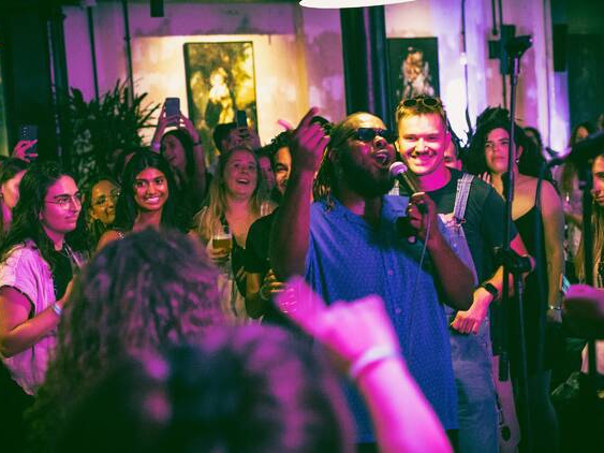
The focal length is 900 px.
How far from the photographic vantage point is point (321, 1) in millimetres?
3371

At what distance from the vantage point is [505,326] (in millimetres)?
3665

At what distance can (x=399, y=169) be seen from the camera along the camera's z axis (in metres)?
2.58

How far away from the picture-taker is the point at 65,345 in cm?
162

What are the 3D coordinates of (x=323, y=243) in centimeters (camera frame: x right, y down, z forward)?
(6, 5, 263)

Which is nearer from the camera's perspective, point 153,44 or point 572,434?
point 572,434

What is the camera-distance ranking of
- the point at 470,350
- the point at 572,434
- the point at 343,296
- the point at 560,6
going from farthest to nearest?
the point at 560,6 → the point at 572,434 → the point at 470,350 → the point at 343,296

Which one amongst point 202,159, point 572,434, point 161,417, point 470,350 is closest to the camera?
point 161,417

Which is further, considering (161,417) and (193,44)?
(193,44)

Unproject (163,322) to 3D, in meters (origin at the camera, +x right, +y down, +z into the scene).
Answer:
(-0.24, 0.17, 1.55)

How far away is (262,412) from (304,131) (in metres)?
1.67

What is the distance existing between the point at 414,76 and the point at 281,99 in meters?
1.66

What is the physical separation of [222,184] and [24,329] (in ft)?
5.54

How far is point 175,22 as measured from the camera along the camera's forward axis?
9.27m

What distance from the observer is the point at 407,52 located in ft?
33.9

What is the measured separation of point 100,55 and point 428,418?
8.43 metres

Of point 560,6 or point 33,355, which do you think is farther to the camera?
point 560,6

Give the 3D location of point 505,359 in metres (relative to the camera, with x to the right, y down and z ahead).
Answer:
(0.78, 0.51, 3.43)

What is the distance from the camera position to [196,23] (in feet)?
30.7

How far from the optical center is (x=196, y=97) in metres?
9.35

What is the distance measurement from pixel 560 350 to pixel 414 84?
6.38m

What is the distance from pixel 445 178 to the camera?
3.29m

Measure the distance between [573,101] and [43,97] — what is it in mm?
6684
